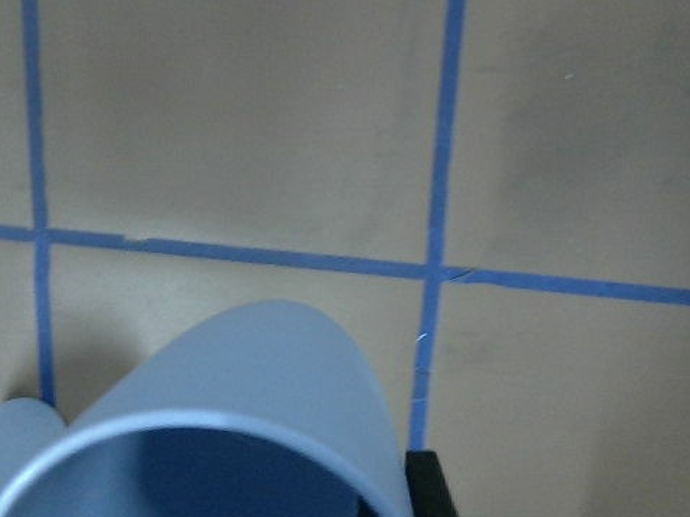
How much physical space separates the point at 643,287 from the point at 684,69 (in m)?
0.122

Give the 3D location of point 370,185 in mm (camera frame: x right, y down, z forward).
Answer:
(15, -42, 384)

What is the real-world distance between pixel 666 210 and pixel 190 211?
27.4 cm

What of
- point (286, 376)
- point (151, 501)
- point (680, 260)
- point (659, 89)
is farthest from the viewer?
point (680, 260)

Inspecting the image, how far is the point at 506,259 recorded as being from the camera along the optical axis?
385 millimetres

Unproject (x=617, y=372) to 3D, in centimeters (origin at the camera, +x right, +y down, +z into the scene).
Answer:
(16.2, 6.8, 39.5)

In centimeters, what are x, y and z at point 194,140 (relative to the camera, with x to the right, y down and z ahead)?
(-8.8, -7.0, 39.0)

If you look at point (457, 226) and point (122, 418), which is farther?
point (457, 226)

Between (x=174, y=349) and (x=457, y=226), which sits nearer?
(x=174, y=349)

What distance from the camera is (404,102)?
1.210 ft

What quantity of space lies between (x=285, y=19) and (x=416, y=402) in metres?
0.241

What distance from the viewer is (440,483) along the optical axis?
0.461 feet

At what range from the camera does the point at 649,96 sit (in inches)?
13.85

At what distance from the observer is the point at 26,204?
1.359 ft

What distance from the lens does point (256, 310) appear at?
0.278 meters

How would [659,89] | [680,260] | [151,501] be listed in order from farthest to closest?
[680,260]
[659,89]
[151,501]

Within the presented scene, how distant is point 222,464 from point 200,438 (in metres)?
0.010

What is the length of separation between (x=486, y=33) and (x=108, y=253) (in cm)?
26.0

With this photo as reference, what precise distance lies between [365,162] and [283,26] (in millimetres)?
88

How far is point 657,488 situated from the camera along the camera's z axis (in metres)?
0.411

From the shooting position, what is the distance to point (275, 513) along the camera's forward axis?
19.2 centimetres

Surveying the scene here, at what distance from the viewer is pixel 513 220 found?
0.379 m

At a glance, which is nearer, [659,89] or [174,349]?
[174,349]
